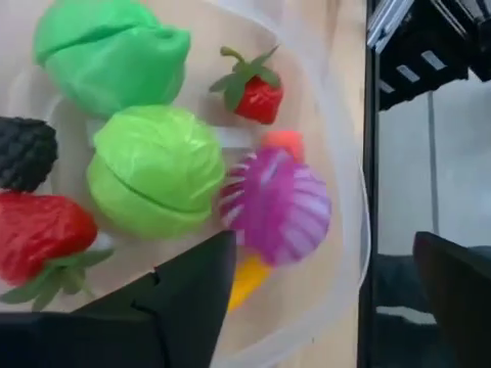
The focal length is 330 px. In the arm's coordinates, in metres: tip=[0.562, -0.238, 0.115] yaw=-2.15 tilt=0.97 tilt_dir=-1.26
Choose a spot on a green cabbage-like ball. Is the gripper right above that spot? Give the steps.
Green cabbage-like ball: pixel (110, 55)
Where the gripper would land: (194, 269)
Gap right in the image ≈ -0.068 m
Gap up in the image ≈ 0.060 m
Image right, in the arm's axes = (cos(yaw), sin(yaw)) = (cos(-2.15), sin(-2.15)) = (-0.547, -0.837)
Image up, in the arm's axes = (-sin(yaw), cos(yaw)) = (0.837, -0.547)
Move = gap right * image right + gap up * image up = -0.068 * (-0.547, -0.837) + 0.060 * (0.837, -0.547) = (0.087, 0.024) m
Target = tip + move = (0.562, -0.238) + (0.087, 0.024) = (0.649, -0.214) m
Length of the move = sqrt(0.087^2 + 0.024^2) = 0.090 m
Lined up (within 0.02 m)? 0.090 >= 0.02, so no
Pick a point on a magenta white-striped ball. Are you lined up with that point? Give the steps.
Magenta white-striped ball: pixel (276, 209)
Where the gripper would land: (194, 269)
Gap right in the image ≈ 0.011 m
Gap up in the image ≈ 0.023 m
Image right, in the arm's axes = (cos(yaw), sin(yaw)) = (cos(-2.15), sin(-2.15)) = (-0.547, -0.837)
Image up, in the arm's axes = (-sin(yaw), cos(yaw)) = (0.837, -0.547)
Move = gap right * image right + gap up * image up = 0.011 * (-0.547, -0.837) + 0.023 * (0.837, -0.547) = (0.013, -0.022) m
Target = tip + move = (0.562, -0.238) + (0.013, -0.022) = (0.575, -0.260) m
Length of the move = sqrt(0.013^2 + (-0.022)^2) = 0.026 m
Lined up (within 0.02 m)? 0.026 >= 0.02, so no
